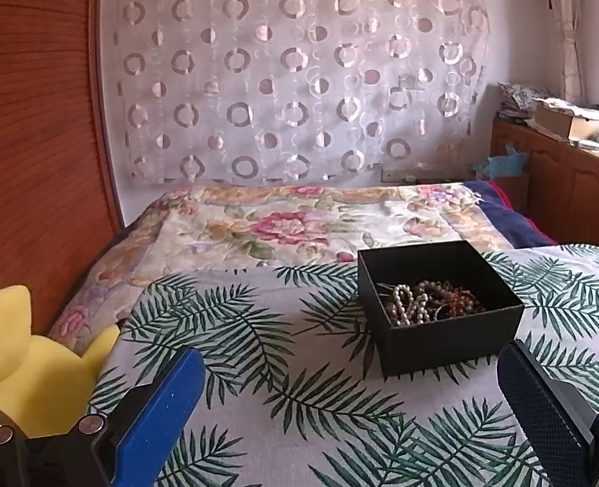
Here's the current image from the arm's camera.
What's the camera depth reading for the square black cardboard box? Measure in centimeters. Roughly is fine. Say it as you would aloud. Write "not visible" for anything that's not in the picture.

thirty-two centimetres

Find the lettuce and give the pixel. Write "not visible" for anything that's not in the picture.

not visible

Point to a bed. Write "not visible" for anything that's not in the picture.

[353, 463]

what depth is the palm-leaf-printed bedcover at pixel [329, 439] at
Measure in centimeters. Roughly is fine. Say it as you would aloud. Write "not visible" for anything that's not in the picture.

twenty-four centimetres

